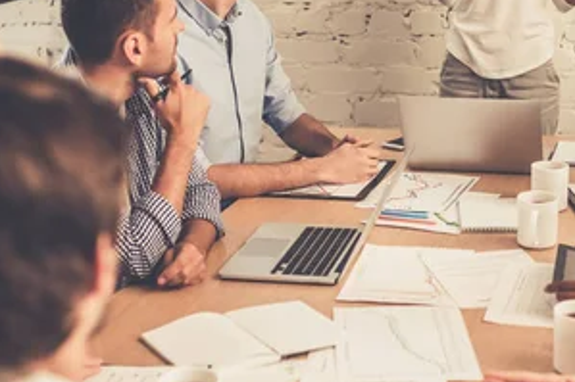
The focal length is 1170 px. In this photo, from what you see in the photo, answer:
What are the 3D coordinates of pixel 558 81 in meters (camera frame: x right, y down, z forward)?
(0.85, -0.35, 3.62)

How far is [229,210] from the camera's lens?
93.7 inches

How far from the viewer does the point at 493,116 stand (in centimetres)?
254

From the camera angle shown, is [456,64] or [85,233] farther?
[456,64]

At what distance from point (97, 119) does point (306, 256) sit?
1236 millimetres

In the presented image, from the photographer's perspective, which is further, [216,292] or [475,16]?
[475,16]

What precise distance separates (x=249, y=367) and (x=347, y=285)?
0.36 metres

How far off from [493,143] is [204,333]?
1058 mm

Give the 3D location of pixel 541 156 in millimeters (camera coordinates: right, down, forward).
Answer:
(556, -75, 2526)

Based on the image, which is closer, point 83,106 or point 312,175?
point 83,106

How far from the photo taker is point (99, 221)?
816 millimetres

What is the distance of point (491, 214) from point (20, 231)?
1.58m

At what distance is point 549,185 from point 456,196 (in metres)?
0.21

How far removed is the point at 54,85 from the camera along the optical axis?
0.82 metres

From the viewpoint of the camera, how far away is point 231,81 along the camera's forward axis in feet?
9.55

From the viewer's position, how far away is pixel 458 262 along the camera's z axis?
2.00 meters

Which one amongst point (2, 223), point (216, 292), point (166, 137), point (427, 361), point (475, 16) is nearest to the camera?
point (2, 223)

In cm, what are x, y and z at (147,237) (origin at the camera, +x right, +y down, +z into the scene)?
(-23, 8, 199)

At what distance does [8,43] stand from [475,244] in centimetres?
193

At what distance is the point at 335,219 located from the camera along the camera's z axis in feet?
7.49

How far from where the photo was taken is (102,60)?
2233 mm

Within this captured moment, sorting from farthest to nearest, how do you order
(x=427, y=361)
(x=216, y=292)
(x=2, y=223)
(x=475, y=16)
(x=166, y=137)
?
(x=475, y=16), (x=166, y=137), (x=216, y=292), (x=427, y=361), (x=2, y=223)

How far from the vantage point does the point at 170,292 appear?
1.92 metres
